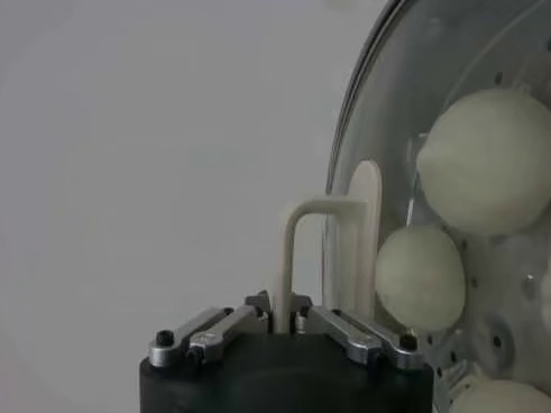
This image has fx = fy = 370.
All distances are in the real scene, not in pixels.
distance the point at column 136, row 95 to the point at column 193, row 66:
8 cm
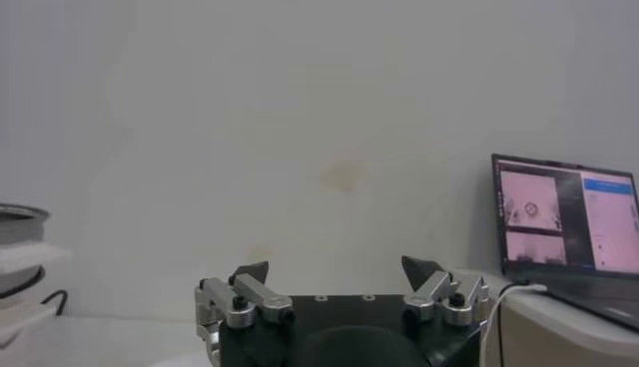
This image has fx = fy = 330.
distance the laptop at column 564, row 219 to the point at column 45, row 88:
111 cm
